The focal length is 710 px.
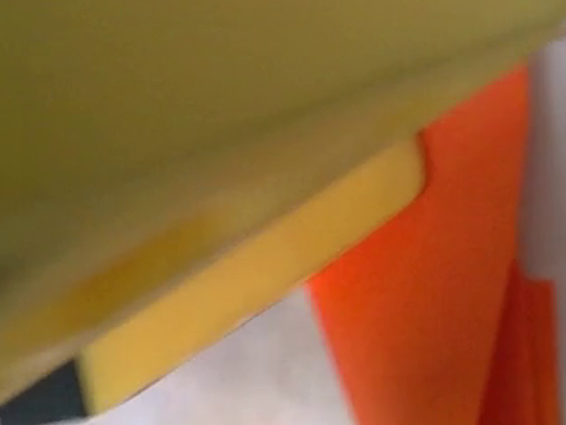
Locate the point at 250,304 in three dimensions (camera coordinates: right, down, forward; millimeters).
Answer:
(-5, 14, 104)

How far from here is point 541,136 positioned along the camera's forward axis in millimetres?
97

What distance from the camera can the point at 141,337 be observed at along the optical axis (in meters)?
0.103

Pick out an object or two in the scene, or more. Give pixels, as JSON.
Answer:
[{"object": "blurred yellow mass", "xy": [37, 71]}]

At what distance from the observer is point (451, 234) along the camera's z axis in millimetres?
106

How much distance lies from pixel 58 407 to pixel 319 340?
4.6cm

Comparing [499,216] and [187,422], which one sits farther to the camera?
[187,422]

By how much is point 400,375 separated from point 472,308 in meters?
0.018

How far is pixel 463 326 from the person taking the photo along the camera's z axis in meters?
0.105

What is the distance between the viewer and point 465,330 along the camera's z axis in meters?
0.105

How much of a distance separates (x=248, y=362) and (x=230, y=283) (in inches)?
1.57

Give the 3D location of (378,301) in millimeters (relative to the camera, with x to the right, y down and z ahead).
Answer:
(16, 15, 116)

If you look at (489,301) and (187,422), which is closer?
(489,301)

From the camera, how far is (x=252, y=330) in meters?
0.137

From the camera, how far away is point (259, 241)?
10.4cm

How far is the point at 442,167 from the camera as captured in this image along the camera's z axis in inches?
4.21

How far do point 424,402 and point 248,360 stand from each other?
40mm
